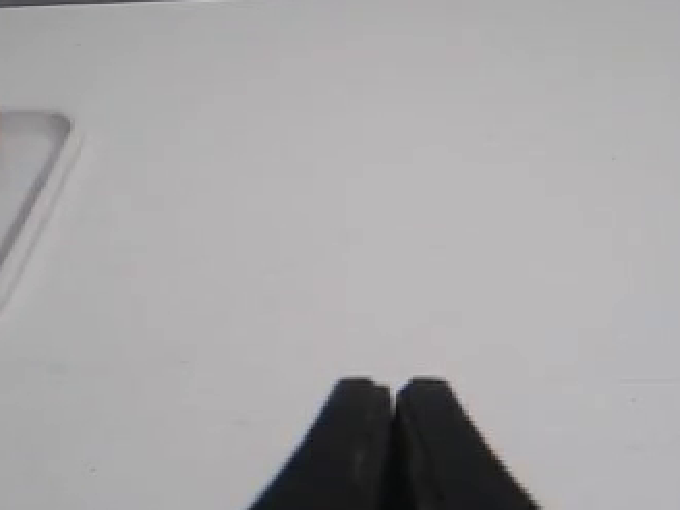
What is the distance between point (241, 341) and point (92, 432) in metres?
0.067

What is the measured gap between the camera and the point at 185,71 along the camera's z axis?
60.5 cm

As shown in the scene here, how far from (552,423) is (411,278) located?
0.322 ft

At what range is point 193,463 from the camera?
36.1 cm

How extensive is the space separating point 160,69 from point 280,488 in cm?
54.5

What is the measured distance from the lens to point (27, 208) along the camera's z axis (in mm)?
494

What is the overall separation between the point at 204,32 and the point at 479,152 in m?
0.228

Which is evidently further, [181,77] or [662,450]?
[181,77]

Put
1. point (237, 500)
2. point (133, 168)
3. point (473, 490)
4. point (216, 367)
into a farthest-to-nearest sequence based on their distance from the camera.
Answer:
1. point (133, 168)
2. point (216, 367)
3. point (237, 500)
4. point (473, 490)

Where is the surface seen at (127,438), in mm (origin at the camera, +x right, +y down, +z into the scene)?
(-76, 65, 372)

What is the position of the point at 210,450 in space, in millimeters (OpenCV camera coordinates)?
(-45, 69, 364)

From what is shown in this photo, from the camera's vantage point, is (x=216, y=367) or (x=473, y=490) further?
(x=216, y=367)

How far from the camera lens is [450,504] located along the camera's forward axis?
0.087m

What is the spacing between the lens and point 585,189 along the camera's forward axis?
1.566 feet

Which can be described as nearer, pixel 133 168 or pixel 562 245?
pixel 562 245

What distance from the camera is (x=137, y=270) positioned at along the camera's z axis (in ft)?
1.483

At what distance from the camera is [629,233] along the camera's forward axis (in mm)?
448

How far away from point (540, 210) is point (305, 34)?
0.237 meters

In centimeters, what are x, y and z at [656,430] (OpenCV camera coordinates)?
(11.0, 6.1, 35.6)

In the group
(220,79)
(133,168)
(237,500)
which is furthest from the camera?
(220,79)

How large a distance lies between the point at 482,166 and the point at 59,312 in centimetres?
21.0

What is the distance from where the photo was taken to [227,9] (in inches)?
26.72

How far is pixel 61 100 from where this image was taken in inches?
23.08
